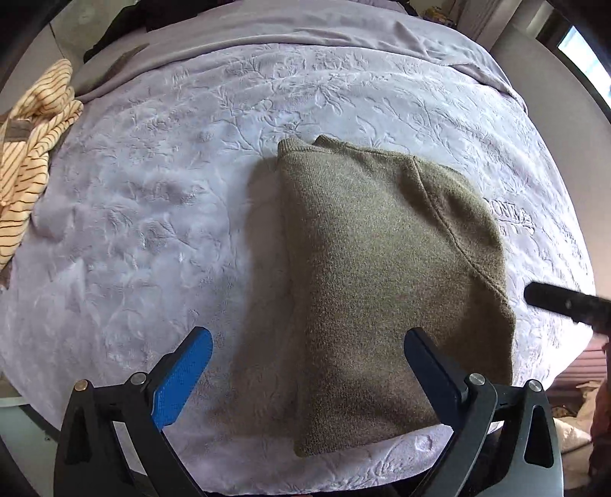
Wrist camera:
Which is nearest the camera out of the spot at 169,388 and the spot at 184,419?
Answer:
the spot at 169,388
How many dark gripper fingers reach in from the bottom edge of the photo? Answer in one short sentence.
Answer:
There are two gripper fingers at the bottom edge.
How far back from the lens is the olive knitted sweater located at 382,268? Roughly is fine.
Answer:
173 millimeters
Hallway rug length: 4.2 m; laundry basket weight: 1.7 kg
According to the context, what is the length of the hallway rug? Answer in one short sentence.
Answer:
The hallway rug is 4.2 m long.
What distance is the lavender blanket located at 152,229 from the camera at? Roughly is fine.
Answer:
219 millimeters
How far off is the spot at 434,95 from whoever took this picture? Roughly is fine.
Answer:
304 millimeters
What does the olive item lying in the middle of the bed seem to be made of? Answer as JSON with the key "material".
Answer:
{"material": "knitted fabric"}
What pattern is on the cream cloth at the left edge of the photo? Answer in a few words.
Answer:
Thin dark stripes
